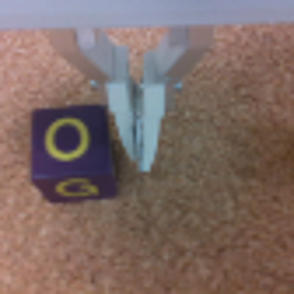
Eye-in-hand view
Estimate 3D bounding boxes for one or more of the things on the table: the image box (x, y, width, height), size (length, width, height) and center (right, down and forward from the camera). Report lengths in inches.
- purple letter cube: [32, 105, 84, 98]; [1.4, 1.4, 1.4]; [-1.3, 0.2, 7.0] in

